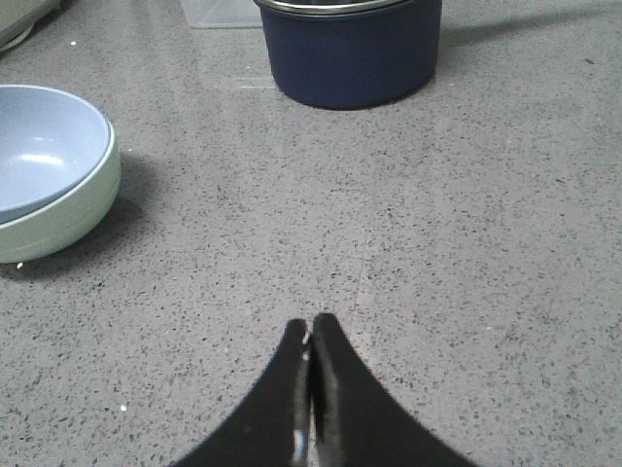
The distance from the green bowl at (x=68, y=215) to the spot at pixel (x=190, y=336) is 10.8 cm.
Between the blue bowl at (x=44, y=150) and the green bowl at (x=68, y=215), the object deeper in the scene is the blue bowl.
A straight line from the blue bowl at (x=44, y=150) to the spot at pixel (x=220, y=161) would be 13.3 cm long.
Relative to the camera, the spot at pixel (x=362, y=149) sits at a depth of 37.8 cm.
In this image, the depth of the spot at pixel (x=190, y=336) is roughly 27.2 cm.
